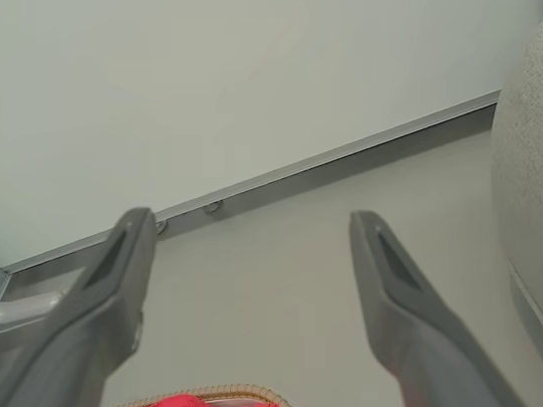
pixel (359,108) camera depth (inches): 26.6
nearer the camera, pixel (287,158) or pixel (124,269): pixel (124,269)
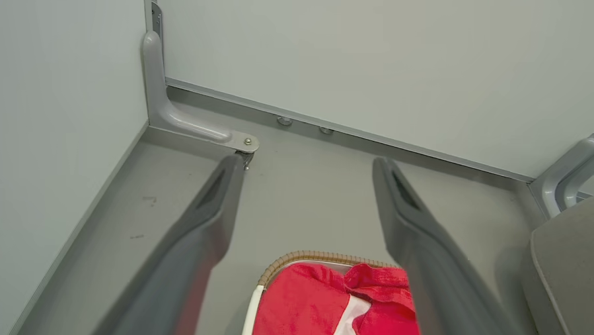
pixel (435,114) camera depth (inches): 27.0
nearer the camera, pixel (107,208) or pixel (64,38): pixel (64,38)
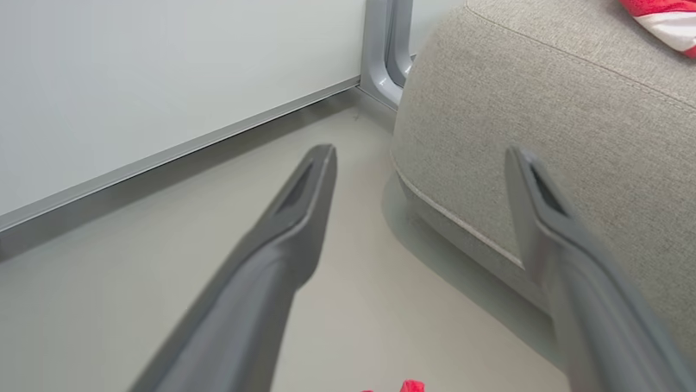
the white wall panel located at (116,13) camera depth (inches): 16.6
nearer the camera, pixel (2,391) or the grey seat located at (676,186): grey seat located at (676,186)
